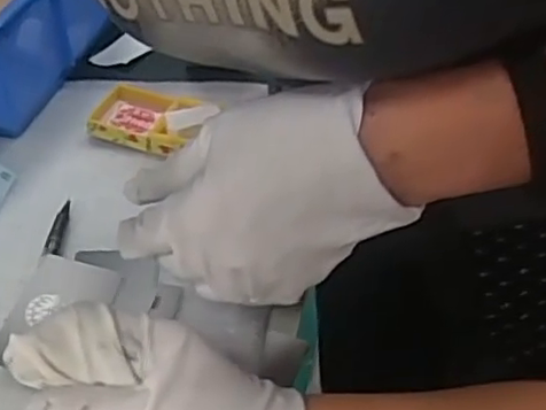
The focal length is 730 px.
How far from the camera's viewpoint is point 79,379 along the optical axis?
0.32 m

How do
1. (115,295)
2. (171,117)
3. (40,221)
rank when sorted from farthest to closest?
(171,117) > (40,221) > (115,295)

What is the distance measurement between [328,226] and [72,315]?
0.12 m

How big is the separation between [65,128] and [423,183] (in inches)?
13.59

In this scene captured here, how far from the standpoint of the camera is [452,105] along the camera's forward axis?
29.1cm

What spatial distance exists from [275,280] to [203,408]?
64mm

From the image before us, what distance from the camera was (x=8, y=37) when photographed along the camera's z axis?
1.668 ft

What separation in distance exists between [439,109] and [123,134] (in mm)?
307

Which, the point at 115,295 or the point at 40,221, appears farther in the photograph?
the point at 40,221

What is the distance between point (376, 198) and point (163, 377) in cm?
12.0

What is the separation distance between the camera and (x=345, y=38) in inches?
10.06

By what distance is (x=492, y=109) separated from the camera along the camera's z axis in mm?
287

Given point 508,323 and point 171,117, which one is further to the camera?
point 171,117

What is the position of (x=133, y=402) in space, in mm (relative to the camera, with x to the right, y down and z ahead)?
(-61, 87, 311)

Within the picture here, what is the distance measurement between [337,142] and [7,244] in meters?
0.28

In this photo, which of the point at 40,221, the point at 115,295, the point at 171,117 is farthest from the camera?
the point at 171,117

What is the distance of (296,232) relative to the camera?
1.011 feet

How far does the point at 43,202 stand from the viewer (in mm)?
503

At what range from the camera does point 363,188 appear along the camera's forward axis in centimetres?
30.4

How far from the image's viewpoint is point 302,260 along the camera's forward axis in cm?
31.6

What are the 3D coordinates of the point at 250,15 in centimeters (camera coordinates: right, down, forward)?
(-0.9, -6.7, 26.7)

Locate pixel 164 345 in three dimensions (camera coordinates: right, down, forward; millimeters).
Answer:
(-49, 63, 324)
